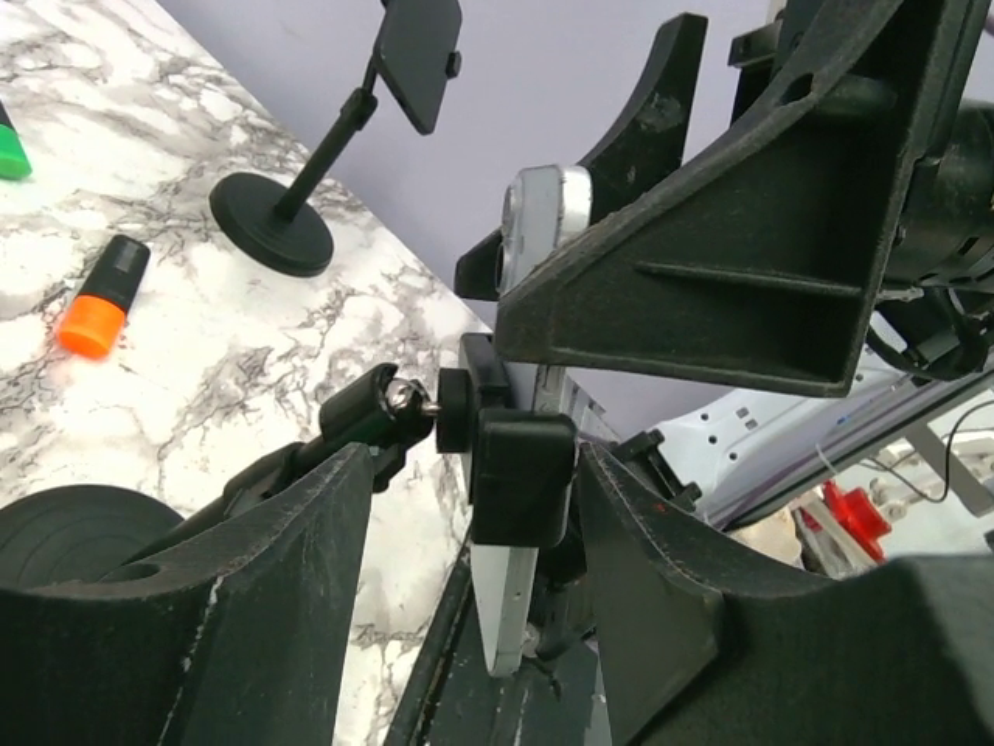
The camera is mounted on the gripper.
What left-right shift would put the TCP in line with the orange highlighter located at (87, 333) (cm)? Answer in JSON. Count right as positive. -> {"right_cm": -22.5}
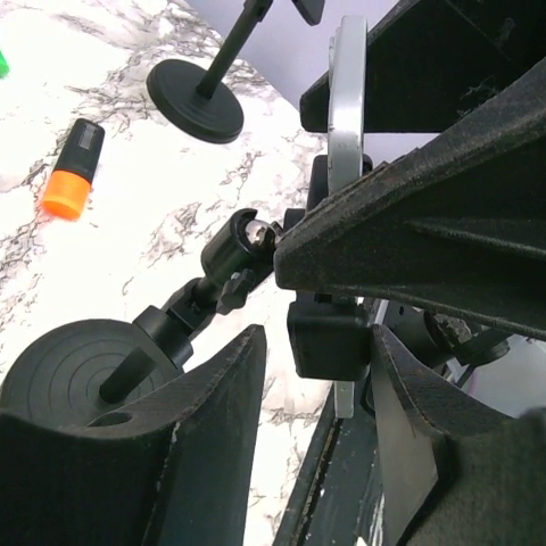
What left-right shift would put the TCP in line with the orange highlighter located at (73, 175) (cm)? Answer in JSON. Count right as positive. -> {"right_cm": -19.8}
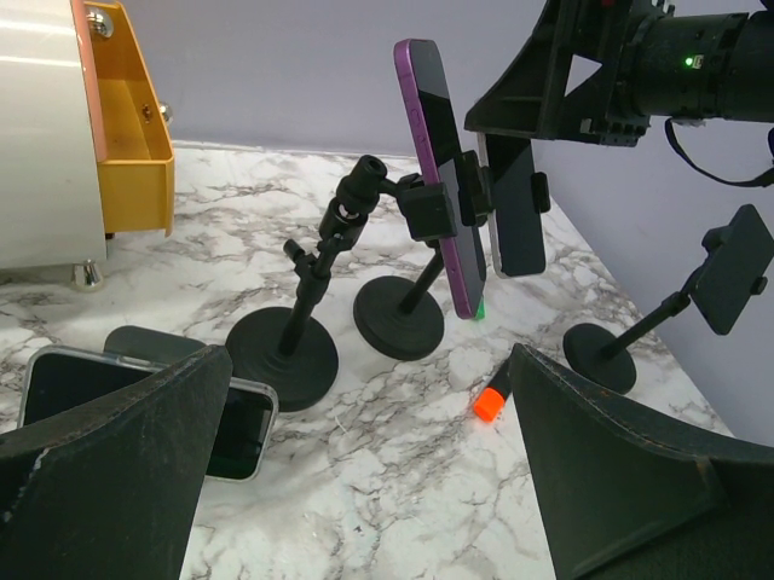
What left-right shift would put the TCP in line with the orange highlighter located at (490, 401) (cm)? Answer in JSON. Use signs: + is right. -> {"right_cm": 11.7}
